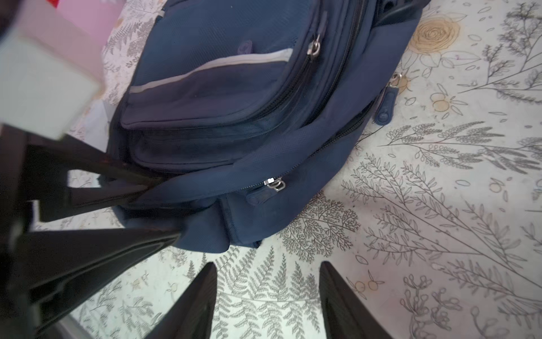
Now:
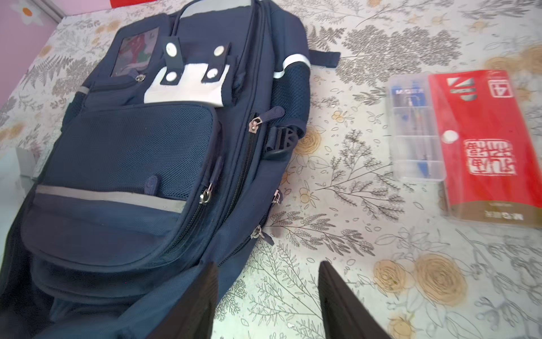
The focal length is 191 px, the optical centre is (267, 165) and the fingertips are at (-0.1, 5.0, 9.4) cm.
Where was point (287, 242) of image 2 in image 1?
[418, 163]
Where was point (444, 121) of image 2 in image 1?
out of view
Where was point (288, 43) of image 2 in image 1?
out of view
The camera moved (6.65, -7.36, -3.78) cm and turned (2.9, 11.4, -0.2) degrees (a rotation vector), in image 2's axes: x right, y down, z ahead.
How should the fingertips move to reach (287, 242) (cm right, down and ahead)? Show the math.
Match in image 1: (418, 163)
Lens distortion: small
Without the rotation = (418, 163) rotated by (-2.9, -11.4, 0.2) degrees = (364, 173)
Shift in x = 364 − 287 = 77 px
Pixels from centre = 364 − 267 = 97 px
Depth = (focal length × move right − pixels from centre × move ahead) ÷ shift = (191 × 6.65 − 97 × (-3.78)) ÷ 77 = (1270.15 − (-366.66)) ÷ 77 = 1636.81 ÷ 77 = 21.3 cm
Right of the camera ≈ 2.2 cm
Down from the camera ≈ 8.1 cm
Offset = (right, down, depth) − fingertips = (2.2, 8.1, 21.3) − (-0.1, 5.0, 9.4) = (2.3, 3.1, 11.9) cm
Between the fingers? no
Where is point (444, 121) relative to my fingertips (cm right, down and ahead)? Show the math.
Match in image 1: out of view, so can't triangulate
Depth ≈ 20.6 cm
Right of the camera ≈ 19.2 cm
Down from the camera ≈ -4.4 cm
Offset = (right, down, depth) − fingertips = (19.2, -4.4, 20.6) − (-0.1, 5.0, 9.4) = (19.3, -9.4, 11.2) cm
Between the fingers? no
